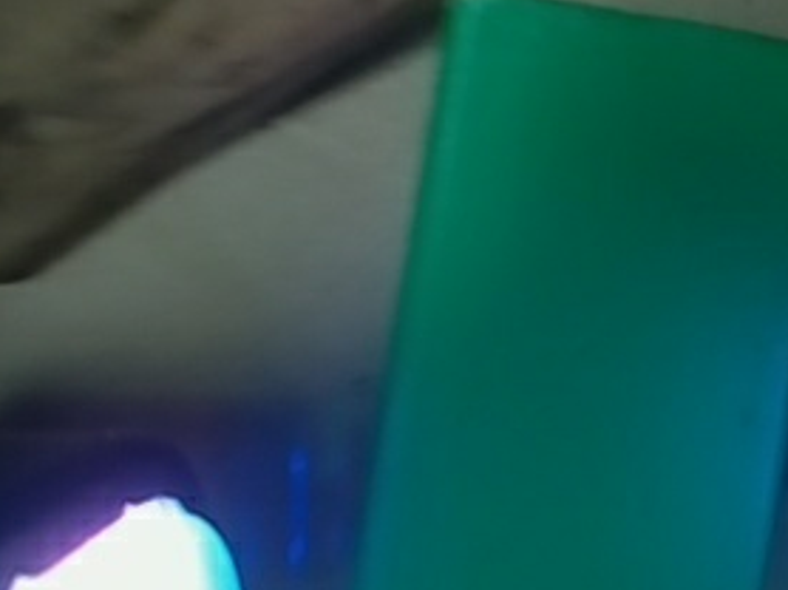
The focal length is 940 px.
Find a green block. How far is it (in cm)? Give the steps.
Location: (596, 415)
Endpoints: (385, 400), (782, 469)
Size in the image = √((782 − 385)² + (469 − 400)²) = 403 px
True size ≈ 2.9 cm
Depth = focal length × true size ÷ size in the image = 940 × 2.9 ÷ 403 = 6.8 cm
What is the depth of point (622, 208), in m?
0.066
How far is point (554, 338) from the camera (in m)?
0.067
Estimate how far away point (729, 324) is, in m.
0.067
